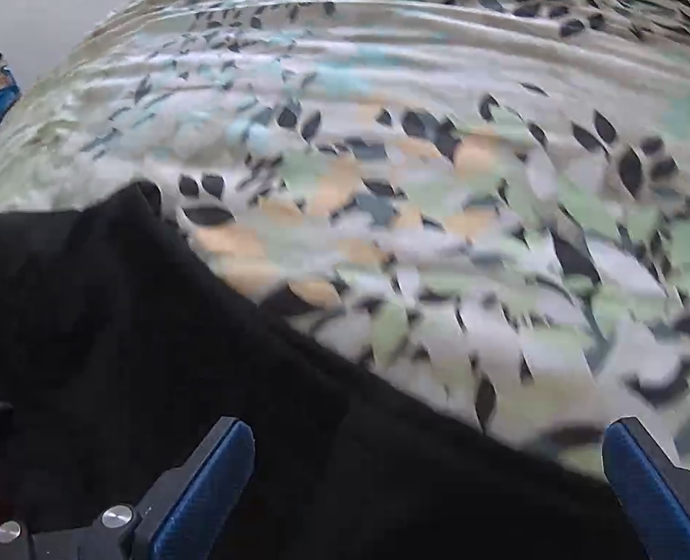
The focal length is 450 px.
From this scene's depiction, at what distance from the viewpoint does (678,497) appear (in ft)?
0.209

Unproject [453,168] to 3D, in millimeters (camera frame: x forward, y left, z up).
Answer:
(278, -69, 73)

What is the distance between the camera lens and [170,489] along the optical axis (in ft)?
0.290

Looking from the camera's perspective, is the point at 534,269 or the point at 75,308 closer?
the point at 534,269

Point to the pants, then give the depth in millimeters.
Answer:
(311,485), 177 millimeters

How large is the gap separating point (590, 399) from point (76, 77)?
2.432ft

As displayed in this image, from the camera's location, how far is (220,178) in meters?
0.314

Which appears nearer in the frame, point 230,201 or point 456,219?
point 456,219

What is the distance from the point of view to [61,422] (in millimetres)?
230

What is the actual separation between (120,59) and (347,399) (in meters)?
0.584

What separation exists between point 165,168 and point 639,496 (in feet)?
1.206

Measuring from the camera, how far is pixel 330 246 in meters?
0.259

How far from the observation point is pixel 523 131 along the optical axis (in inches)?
11.31

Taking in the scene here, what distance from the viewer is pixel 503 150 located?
0.281 m

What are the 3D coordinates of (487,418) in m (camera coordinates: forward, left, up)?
(0.188, -0.063, -0.063)

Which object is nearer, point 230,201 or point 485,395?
point 485,395

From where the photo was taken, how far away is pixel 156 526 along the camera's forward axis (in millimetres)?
75

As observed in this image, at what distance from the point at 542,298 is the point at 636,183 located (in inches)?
4.83
